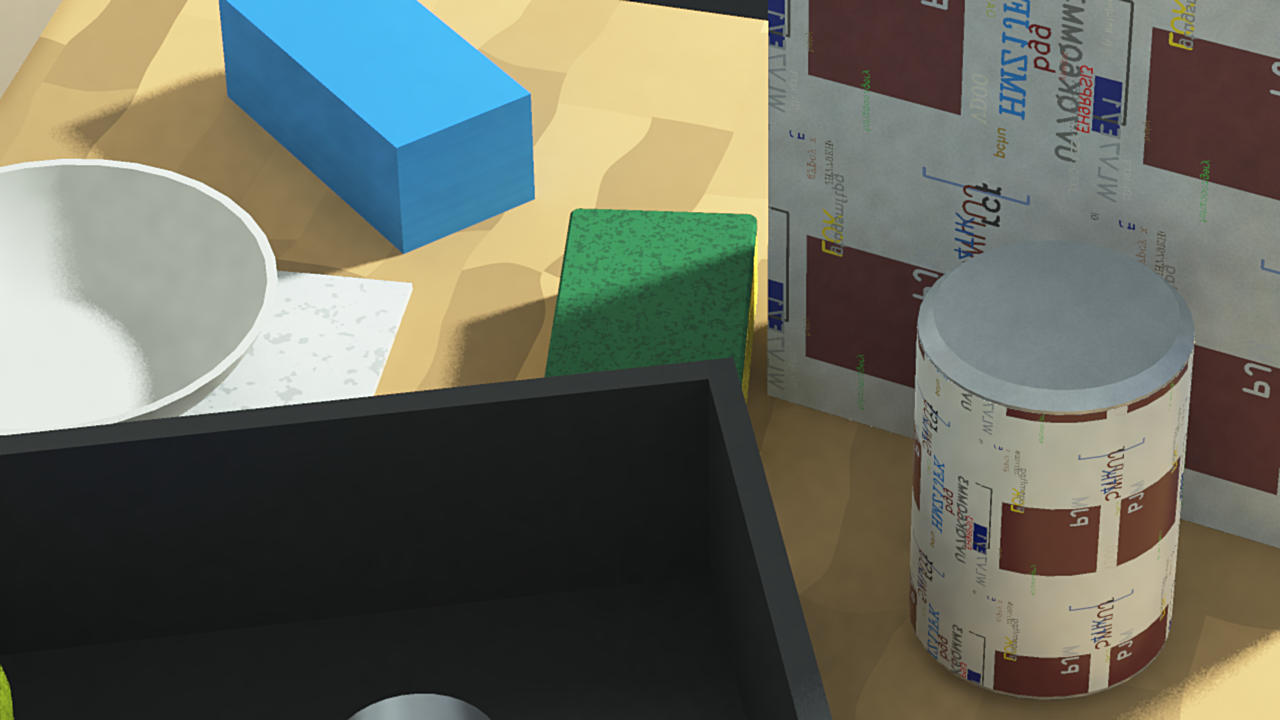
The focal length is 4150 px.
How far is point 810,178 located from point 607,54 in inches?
8.69

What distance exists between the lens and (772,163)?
120.5 cm

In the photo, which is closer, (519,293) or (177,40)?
(519,293)

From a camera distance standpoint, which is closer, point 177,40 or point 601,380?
point 601,380

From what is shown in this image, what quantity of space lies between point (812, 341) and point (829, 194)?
0.183ft

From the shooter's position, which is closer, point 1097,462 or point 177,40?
point 1097,462

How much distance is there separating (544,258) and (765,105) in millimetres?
110

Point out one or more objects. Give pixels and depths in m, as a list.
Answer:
- block [384, 110]: 1.310 m

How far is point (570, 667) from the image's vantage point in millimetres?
1160

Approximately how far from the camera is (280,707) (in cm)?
114.9

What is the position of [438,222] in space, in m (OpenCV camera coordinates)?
(-0.064, -0.044, 1.321)

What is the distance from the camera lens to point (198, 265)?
1284 mm

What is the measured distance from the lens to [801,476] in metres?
1.229

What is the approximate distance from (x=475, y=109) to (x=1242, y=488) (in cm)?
27.9

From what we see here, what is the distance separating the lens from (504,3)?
1433mm

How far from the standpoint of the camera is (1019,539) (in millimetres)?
1111

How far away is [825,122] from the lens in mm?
1186

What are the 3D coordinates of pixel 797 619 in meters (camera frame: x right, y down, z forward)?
(0.041, 0.067, 1.066)
